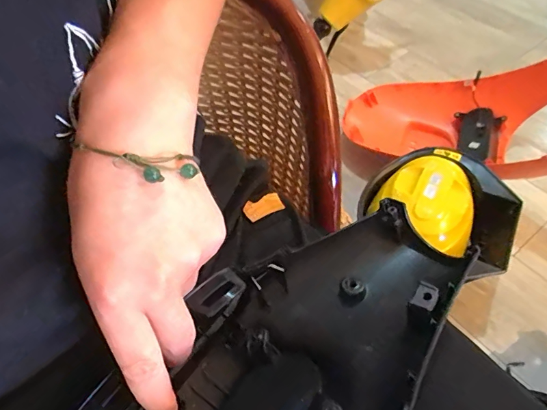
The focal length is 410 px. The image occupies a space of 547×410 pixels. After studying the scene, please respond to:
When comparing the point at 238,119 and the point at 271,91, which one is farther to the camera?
the point at 238,119

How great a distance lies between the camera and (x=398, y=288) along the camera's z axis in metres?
0.285

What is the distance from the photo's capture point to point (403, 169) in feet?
2.715

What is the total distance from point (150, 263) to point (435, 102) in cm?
97.8

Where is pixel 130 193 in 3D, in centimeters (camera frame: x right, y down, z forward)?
(-7.1, -0.6, 20.9)

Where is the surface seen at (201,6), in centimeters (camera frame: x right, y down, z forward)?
(-4.6, -12.8, 26.7)

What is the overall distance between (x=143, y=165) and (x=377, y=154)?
802 millimetres

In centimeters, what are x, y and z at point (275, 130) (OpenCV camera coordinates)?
(0.3, -9.3, 51.2)

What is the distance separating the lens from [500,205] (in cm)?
76.2

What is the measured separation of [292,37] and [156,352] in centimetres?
32.6

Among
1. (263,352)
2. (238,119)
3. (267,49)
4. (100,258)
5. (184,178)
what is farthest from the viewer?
(238,119)

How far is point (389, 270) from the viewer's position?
0.291m

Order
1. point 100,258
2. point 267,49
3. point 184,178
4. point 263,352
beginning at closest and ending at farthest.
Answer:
point 100,258, point 184,178, point 263,352, point 267,49

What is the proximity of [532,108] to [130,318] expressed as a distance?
45.94 inches

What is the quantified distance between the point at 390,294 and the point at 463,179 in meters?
0.608

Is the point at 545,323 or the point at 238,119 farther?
the point at 545,323

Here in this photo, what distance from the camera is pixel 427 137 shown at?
1038 millimetres

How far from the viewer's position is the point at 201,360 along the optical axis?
287 millimetres

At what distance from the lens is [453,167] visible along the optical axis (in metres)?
0.810

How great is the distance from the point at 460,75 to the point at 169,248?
4.066 feet

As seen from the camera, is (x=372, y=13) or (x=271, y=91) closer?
(x=271, y=91)

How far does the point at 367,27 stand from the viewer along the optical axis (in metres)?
1.349

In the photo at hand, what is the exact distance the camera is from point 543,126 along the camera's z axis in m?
1.055
